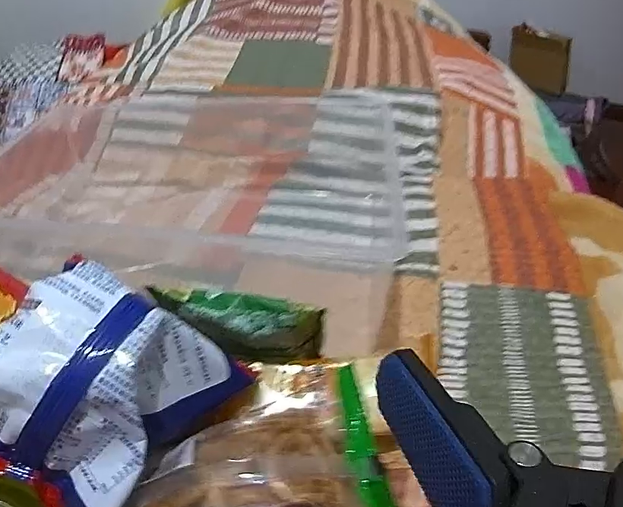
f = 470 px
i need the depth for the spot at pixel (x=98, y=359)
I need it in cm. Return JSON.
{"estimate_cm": 13.1}
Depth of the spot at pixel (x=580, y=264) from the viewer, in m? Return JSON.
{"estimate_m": 0.282}
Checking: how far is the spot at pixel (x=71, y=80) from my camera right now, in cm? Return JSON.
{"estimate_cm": 88.9}
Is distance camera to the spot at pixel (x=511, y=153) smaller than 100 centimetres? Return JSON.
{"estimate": true}
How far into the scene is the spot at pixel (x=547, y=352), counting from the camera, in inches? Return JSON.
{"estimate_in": 9.0}
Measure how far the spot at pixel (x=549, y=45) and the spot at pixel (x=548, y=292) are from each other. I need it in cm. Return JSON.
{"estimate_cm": 130.4}
